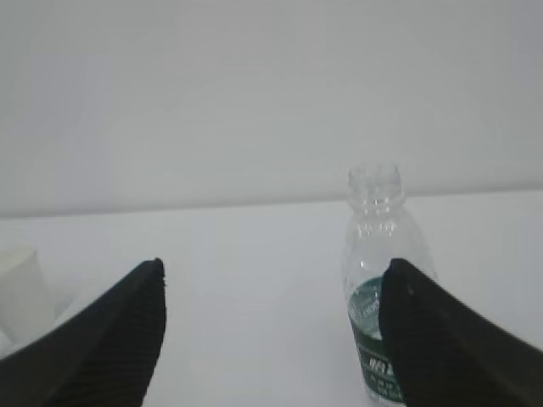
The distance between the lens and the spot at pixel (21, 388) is six centimetres.
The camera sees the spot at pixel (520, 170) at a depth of fifty-two centimetres.
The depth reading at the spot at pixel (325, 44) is fifty-one centimetres.
